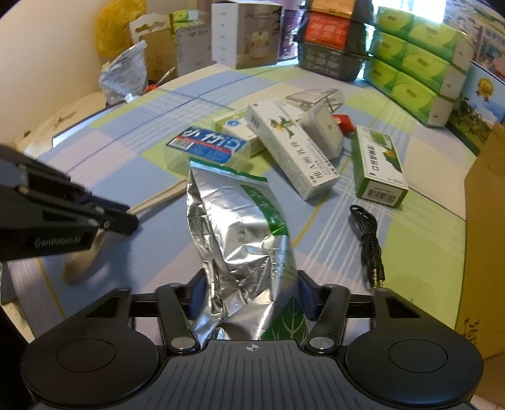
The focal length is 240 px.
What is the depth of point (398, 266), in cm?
18.4
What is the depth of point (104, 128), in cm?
32.1
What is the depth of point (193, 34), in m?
0.93
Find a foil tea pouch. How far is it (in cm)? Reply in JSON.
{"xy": [237, 225], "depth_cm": 13.5}
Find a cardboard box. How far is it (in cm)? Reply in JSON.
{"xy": [246, 29], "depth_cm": 42.1}
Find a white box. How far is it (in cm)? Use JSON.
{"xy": [311, 172], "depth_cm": 21.5}
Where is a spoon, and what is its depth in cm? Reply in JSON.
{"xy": [78, 262], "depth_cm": 17.1}
